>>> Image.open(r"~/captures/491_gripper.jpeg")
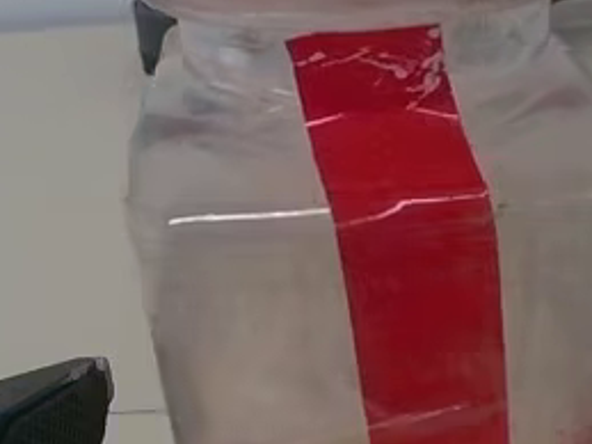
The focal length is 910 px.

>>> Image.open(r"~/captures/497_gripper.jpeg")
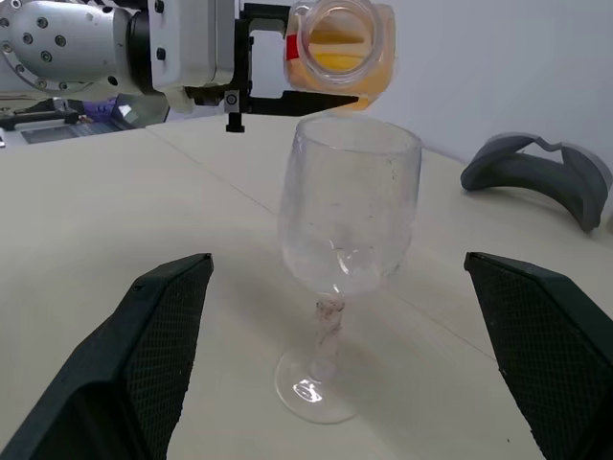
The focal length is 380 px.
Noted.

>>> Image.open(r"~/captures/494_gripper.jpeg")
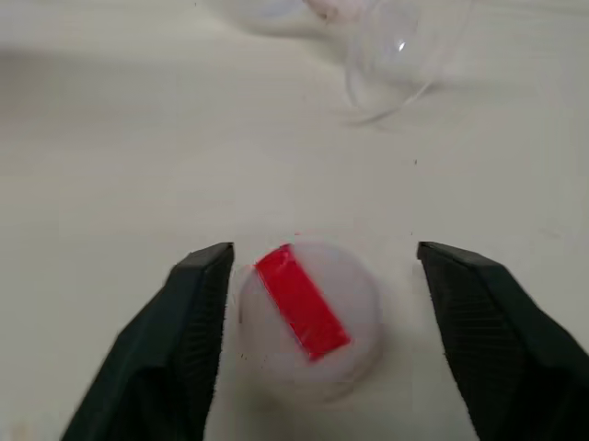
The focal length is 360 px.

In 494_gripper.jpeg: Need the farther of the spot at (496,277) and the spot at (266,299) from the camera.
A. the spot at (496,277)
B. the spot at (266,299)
B. the spot at (266,299)
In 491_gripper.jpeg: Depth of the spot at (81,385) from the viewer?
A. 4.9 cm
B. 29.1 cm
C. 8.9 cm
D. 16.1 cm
C. 8.9 cm
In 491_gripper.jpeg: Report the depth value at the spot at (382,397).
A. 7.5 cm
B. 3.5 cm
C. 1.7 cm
A. 7.5 cm
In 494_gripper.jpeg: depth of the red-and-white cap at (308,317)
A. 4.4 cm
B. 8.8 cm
B. 8.8 cm
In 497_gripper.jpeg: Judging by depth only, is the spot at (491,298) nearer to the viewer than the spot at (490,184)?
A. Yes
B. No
A. Yes
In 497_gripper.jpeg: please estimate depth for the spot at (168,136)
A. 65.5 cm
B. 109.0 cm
A. 65.5 cm
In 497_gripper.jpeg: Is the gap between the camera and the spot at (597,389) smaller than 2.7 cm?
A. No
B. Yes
A. No
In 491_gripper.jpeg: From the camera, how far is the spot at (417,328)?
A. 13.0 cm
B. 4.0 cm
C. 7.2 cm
C. 7.2 cm
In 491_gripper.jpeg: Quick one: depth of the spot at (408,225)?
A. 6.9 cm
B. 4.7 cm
A. 6.9 cm
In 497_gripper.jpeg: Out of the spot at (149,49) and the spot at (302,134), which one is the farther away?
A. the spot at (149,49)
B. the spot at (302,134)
A. the spot at (149,49)
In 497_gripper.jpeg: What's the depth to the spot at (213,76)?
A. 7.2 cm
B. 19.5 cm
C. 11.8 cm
B. 19.5 cm
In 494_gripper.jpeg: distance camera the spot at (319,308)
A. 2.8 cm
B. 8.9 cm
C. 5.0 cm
B. 8.9 cm
